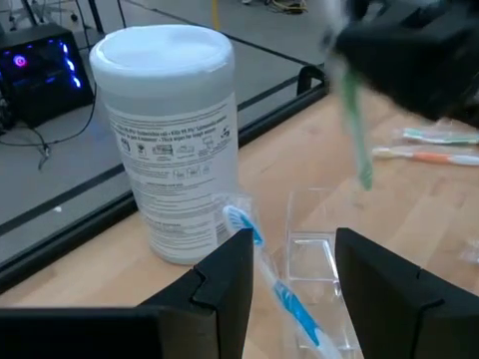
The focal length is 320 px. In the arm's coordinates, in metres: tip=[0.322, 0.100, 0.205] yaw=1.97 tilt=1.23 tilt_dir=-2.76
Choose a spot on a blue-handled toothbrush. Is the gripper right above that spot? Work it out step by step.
Blue-handled toothbrush: pixel (305, 322)
Spot straight below the gripper: below the image
Gap right in the image: about 0.027 m
Gap up in the image: about 0.038 m
Image right, in the arm's axes = (cos(yaw), sin(yaw)) = (cos(1.97), sin(1.97)) = (-0.389, 0.921)
Image up, in the arm's axes = (-sin(yaw), cos(yaw)) = (-0.921, -0.389)
Move = gap right * image right + gap up * image up = 0.027 * (-0.389, 0.921) + 0.038 * (-0.921, -0.389) = (-0.046, 0.010) m
Target = tip + move = (0.322, 0.100) + (-0.046, 0.010) = (0.276, 0.110) m
Distance to move = sqrt((-0.046)^2 + 0.010^2) = 0.047 m
Lined up (within 0.02 m)? 0.047 >= 0.02, so no
